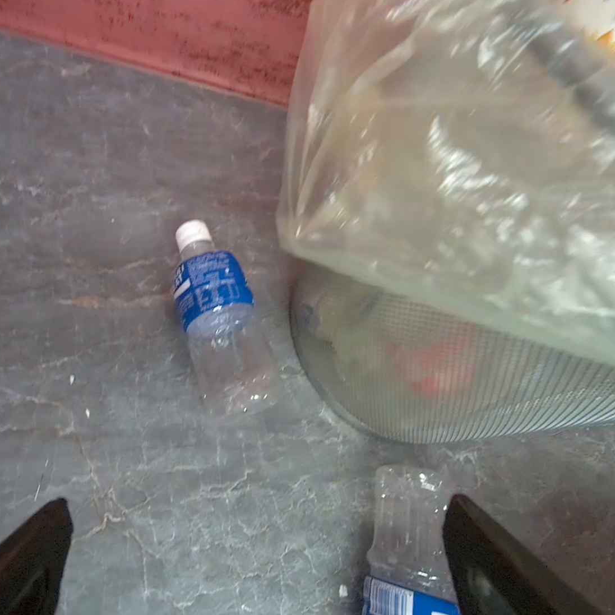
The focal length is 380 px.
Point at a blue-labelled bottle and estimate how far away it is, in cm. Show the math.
Position in the image: (236, 369)
Edge pixels: (186, 222), (249, 411)
Size in the image = √((249 - 186)² + (411 - 222)²) = 199 px
Physical size ≈ 16.5 cm
Depth = focal length · physical size / size in the image = 380 · 16.5 / 199 = 31.5 cm
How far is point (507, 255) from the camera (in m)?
0.120
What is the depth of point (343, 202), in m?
0.140
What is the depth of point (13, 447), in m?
0.273
